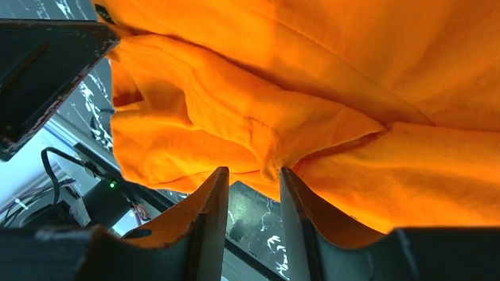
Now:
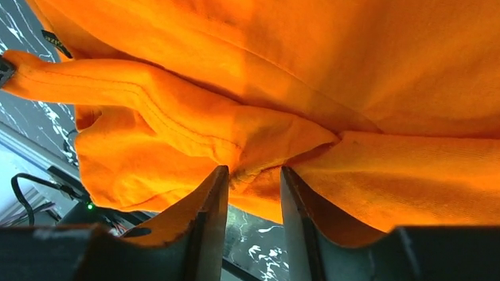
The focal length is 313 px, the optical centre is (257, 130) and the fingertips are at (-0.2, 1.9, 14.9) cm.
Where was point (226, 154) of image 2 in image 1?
[263, 140]
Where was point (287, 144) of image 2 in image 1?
[330, 133]
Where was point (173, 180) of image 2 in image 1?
[205, 161]
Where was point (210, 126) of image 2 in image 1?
[252, 109]
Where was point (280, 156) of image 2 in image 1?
[321, 145]
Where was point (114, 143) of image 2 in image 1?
[150, 121]
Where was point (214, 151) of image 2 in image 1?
[251, 137]
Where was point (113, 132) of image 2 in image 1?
[150, 110]
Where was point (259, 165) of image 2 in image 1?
[298, 153]
